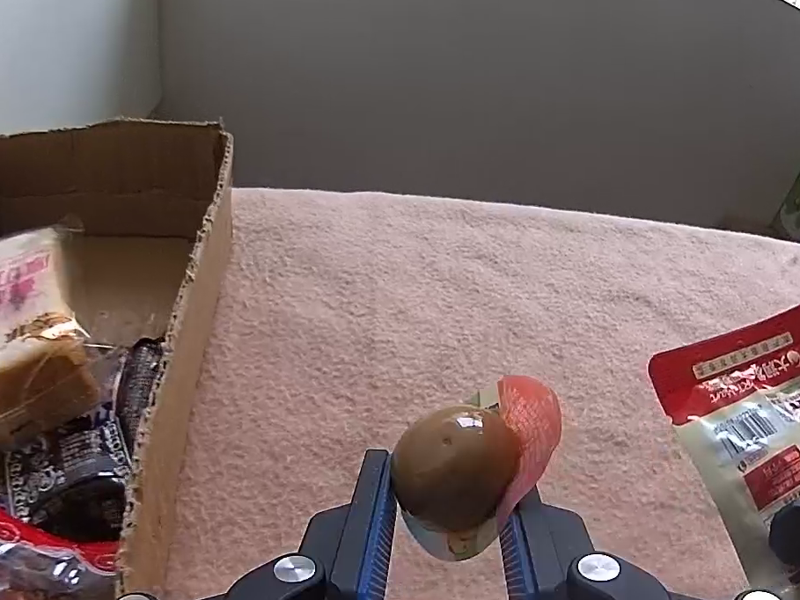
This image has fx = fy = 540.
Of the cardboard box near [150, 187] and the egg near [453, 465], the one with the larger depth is the cardboard box.
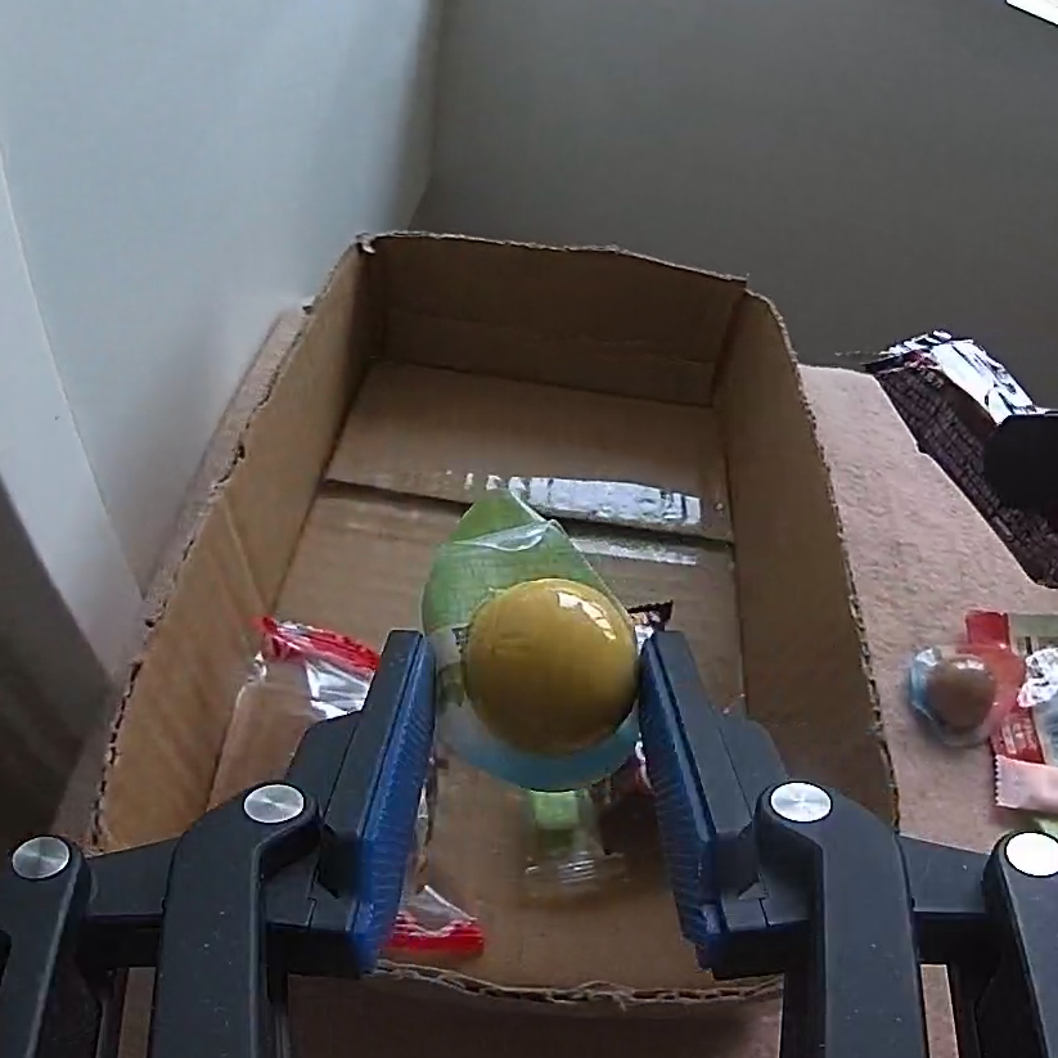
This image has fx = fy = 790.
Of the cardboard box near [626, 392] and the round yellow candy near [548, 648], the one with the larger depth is the cardboard box.
